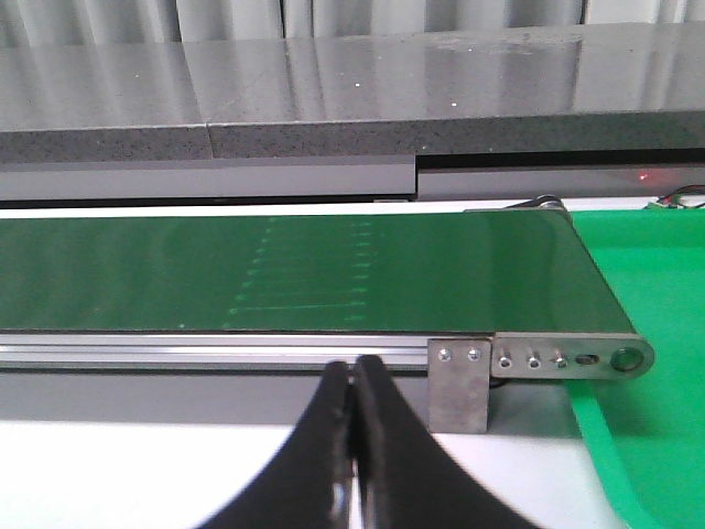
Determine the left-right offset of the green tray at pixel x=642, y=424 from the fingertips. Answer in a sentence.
The lateral move that lines the hand up with the green tray at pixel x=642, y=424 is 16.5 cm to the right.
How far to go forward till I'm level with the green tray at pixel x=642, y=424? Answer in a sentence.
The forward distance from the fingertips along the tool axis to the green tray at pixel x=642, y=424 is 16.3 cm.
